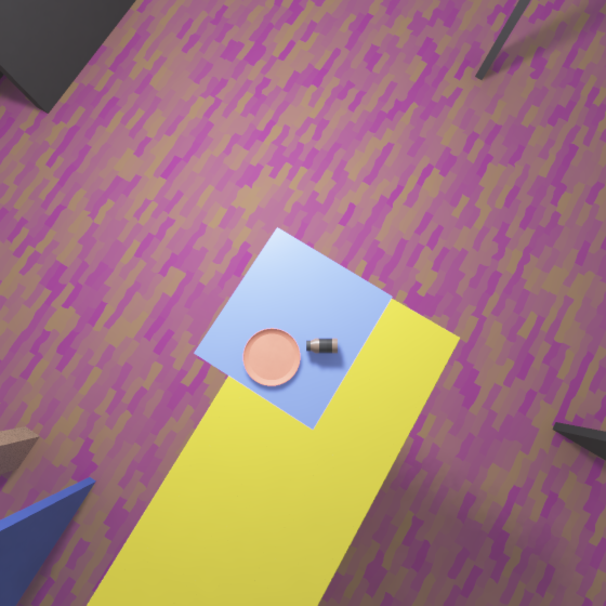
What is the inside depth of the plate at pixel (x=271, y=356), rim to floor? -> About 9 millimeters
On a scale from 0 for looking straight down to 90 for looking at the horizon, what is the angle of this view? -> About 10 degrees
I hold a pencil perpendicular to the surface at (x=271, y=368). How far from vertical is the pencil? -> About 0 degrees
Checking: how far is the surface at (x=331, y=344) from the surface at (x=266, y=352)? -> About 188 millimeters
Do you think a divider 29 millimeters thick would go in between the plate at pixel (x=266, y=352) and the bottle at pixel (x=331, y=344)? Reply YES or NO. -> NO
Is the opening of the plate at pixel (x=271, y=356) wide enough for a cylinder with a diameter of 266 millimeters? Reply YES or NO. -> NO
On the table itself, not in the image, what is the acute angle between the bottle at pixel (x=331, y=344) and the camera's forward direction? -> About 89 degrees
